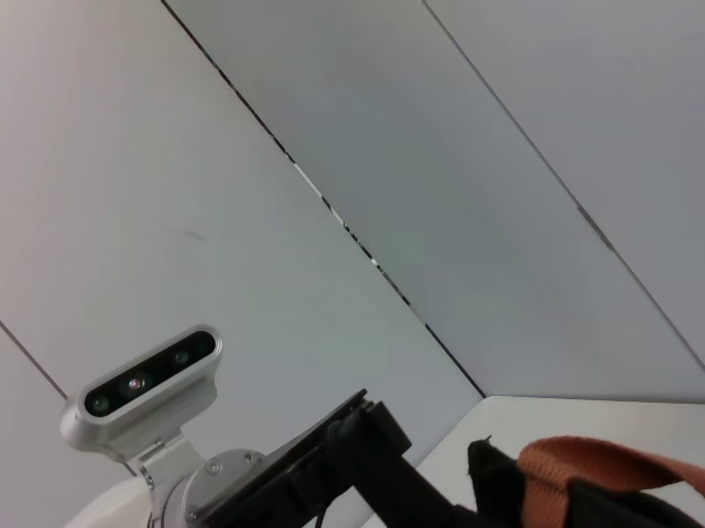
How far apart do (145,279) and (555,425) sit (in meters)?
0.525

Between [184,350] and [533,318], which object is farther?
[533,318]

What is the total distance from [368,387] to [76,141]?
49.8 centimetres

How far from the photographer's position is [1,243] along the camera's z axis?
0.803 m

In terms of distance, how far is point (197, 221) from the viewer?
0.881 m

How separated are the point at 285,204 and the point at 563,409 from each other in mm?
447

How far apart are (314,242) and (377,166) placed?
189 millimetres

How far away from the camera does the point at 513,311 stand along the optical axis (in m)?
0.759

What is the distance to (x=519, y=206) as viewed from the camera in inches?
25.00

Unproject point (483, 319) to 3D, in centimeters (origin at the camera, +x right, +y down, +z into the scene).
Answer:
(15.1, 6.7, 82.1)

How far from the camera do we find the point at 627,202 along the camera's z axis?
534mm

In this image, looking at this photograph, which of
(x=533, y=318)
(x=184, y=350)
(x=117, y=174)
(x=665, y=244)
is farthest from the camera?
(x=117, y=174)

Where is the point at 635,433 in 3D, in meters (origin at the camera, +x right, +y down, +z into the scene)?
(0.259, 0.159, 0.635)

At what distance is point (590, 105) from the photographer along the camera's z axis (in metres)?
0.500

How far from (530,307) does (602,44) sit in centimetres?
33.4

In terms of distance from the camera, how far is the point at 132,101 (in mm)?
874

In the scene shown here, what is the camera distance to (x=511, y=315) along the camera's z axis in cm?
76.6

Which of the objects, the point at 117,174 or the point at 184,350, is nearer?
the point at 184,350

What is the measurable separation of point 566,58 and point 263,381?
568mm

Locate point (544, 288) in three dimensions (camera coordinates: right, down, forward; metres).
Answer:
(0.190, 0.024, 0.688)

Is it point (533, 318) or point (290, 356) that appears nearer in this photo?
point (533, 318)

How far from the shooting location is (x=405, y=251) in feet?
2.817

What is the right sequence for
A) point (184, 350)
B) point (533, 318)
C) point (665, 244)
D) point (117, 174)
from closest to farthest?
point (184, 350)
point (665, 244)
point (533, 318)
point (117, 174)
